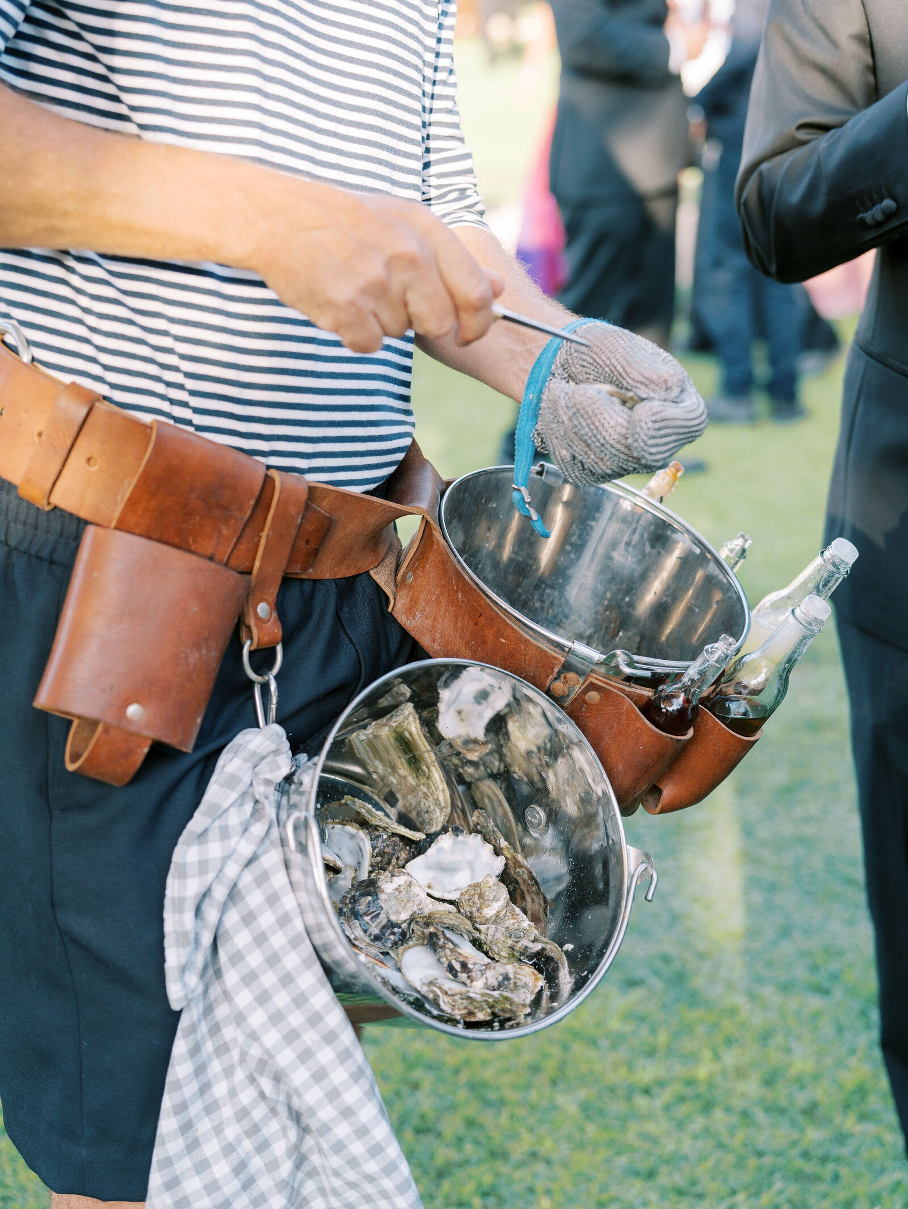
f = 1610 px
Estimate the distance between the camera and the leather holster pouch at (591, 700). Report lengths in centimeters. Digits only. 96
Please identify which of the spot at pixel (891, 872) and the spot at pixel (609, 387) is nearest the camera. spot at pixel (609, 387)
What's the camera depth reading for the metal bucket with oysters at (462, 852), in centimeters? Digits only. 96
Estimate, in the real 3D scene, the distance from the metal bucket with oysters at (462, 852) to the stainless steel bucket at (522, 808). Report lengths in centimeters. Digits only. 5
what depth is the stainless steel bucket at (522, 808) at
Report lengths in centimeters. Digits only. 97
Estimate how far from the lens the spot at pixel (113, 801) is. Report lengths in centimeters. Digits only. 86
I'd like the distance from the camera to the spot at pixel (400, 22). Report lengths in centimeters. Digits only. 94
